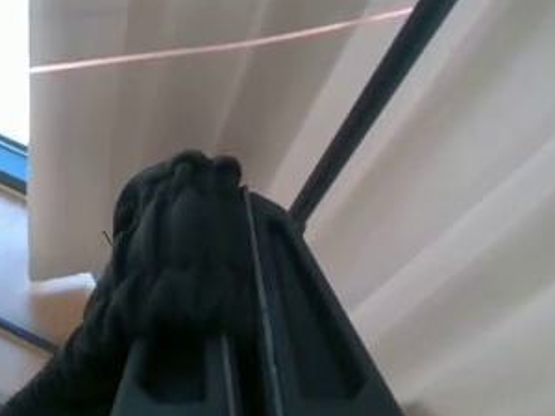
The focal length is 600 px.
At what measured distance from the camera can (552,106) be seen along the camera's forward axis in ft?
2.195

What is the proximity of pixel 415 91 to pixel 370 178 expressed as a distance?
16.5 cm

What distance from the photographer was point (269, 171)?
2.718ft

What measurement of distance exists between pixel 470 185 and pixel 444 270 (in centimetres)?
16.9

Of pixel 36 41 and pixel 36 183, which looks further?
pixel 36 183

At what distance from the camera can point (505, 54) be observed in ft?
2.147

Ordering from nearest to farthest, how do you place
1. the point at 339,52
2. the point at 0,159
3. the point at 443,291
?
the point at 339,52 → the point at 443,291 → the point at 0,159

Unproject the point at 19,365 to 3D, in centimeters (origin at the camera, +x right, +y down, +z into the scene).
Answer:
(-52.9, 32.2, 114.3)

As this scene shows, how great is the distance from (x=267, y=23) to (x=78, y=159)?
1.374ft

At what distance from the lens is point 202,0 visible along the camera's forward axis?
690 millimetres

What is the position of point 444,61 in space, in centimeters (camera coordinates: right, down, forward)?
(17.9, -15.9, 69.5)

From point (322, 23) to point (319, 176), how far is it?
268mm

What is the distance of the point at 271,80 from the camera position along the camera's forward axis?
2.538 ft

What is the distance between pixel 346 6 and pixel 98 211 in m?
0.661

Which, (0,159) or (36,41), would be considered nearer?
(36,41)

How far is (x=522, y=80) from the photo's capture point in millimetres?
663

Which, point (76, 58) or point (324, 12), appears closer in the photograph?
point (324, 12)

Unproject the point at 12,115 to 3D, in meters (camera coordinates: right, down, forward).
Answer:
(-0.622, -0.220, 1.329)

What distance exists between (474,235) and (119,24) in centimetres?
55.0

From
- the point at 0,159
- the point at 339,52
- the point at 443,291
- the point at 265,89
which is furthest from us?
the point at 0,159

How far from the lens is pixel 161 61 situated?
0.748 m

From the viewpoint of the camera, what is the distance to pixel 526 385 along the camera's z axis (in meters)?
1.071

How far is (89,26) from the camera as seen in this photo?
776 mm
